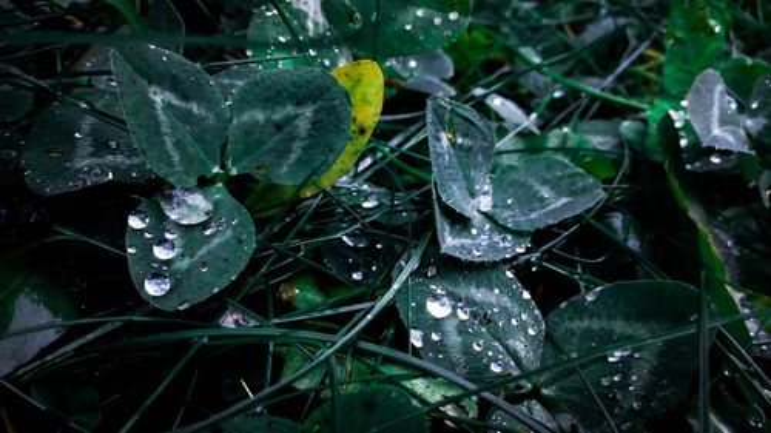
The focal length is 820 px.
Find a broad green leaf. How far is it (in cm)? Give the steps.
Pixel: (472, 319)
Edges: (403, 287), (540, 353)
Apparent size = √((540 − 403)² + (353 − 287)²) = 152 px
True size ≈ 1.9 cm
Depth = focal length × true size / apparent size = 820 × 1.9 / 152 = 10.2 cm
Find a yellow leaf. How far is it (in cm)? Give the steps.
Pixel: (363, 117)
Edges: (330, 185), (372, 62)
Apparent size = √((372 − 330)² + (185 − 62)²) = 130 px
True size ≈ 1.7 cm
Depth = focal length × true size / apparent size = 820 × 1.7 / 130 = 10.7 cm
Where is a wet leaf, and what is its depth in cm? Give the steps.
Pixel: (622, 367)
Edges: (562, 407), (694, 290)
Apparent size = √((694 − 562)² + (407 − 290)²) = 176 px
True size ≈ 2.2 cm
Depth = focal length × true size / apparent size = 820 × 2.2 / 176 = 10.3 cm
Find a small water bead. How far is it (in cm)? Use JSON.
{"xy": [185, 205], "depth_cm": 9.7}
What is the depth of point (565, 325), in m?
0.103
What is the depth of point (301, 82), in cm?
9.9
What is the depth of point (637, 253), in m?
0.119
